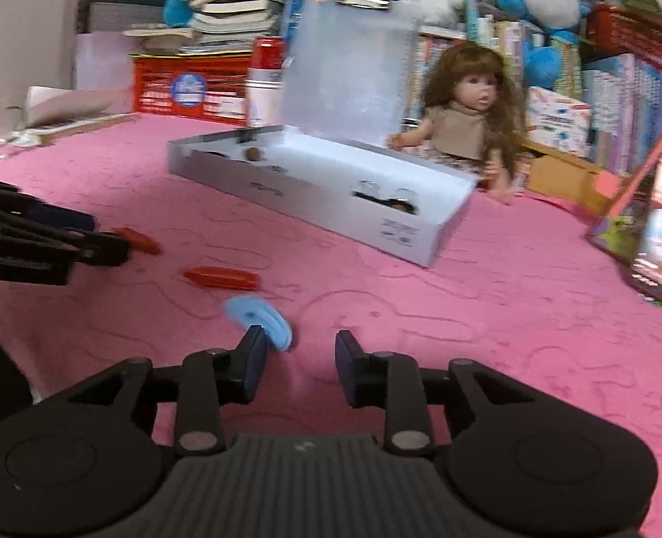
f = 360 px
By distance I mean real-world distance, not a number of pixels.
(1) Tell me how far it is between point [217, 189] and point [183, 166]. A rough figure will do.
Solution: The distance separating point [217, 189] and point [183, 166] is roughly 56 millimeters.
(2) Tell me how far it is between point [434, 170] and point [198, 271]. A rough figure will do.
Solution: The distance separating point [434, 170] and point [198, 271] is roughly 349 millimeters.
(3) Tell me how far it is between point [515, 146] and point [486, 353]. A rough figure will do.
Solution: The distance separating point [515, 146] and point [486, 353] is roughly 418 millimeters.
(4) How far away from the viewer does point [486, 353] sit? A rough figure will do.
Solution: From the lens, point [486, 353] is about 194 millimeters away.
